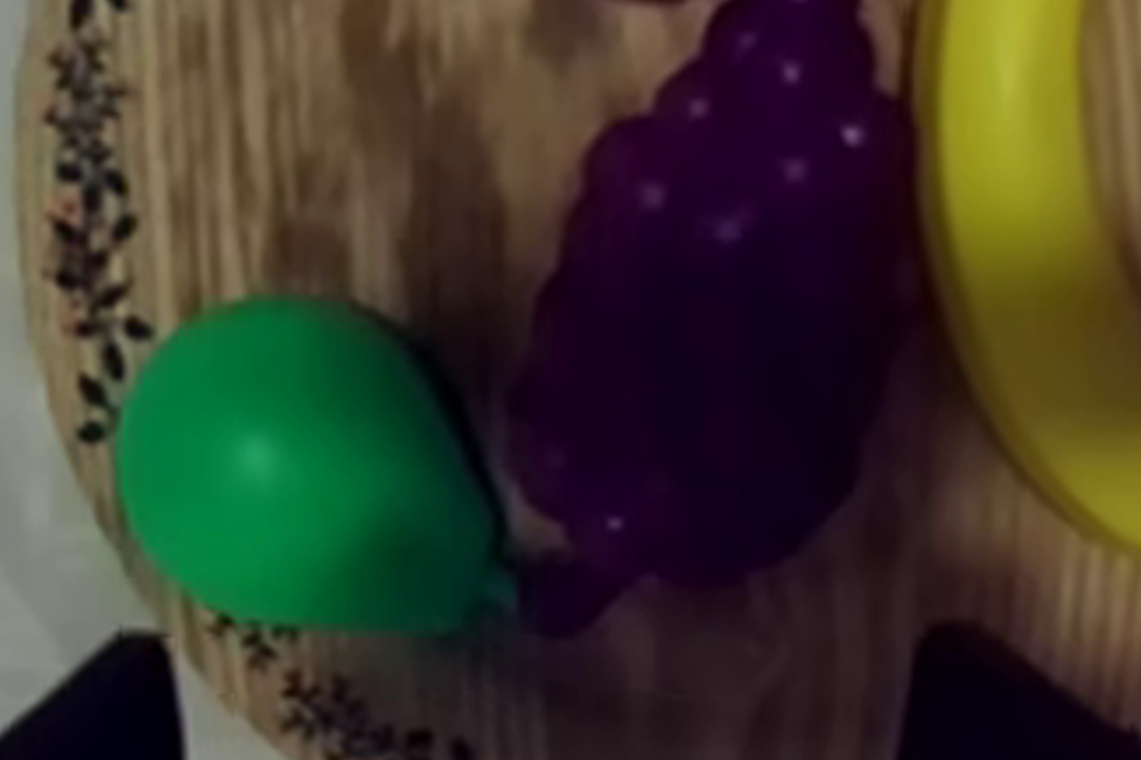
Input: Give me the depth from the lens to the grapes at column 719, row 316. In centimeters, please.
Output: 22.8 cm from the camera.
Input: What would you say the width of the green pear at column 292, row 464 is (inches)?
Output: Probably around 3.0 in.
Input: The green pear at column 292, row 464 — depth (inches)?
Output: Approximately 9.9 in.
